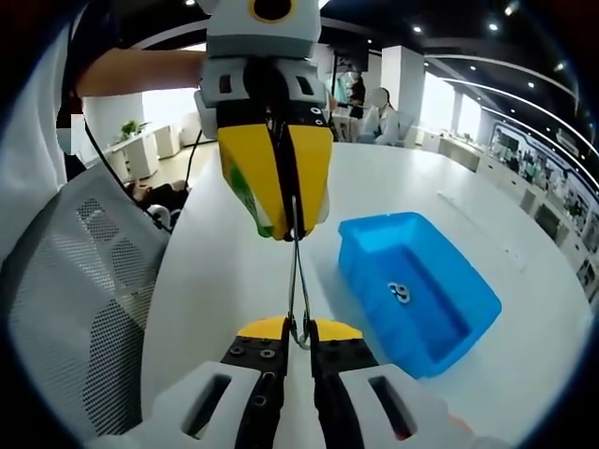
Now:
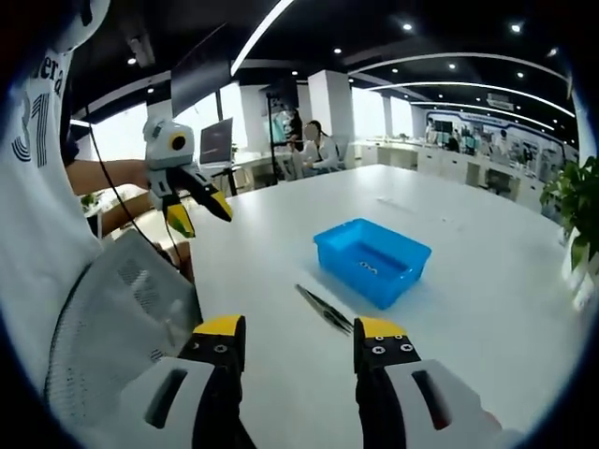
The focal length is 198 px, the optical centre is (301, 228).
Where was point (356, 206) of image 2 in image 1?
[411, 193]
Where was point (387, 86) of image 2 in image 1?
[461, 81]
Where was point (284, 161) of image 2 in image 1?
[341, 123]
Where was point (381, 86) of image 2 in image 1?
[455, 79]
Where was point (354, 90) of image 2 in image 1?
[427, 75]
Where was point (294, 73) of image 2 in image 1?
[368, 41]
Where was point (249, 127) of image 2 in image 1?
hidden
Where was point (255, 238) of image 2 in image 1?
hidden
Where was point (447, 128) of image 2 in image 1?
[513, 146]
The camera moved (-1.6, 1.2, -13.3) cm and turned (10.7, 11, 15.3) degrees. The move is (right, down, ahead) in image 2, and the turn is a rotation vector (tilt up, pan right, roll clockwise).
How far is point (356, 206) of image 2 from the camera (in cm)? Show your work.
Match in image 1: (411, 193)
Lens distortion: too large to triangulate
Depth by eye ≈ 58.5 cm
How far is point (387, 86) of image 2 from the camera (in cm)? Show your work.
Match in image 1: (461, 81)
Lens distortion: too large to triangulate
Depth by eye ≈ 413.7 cm
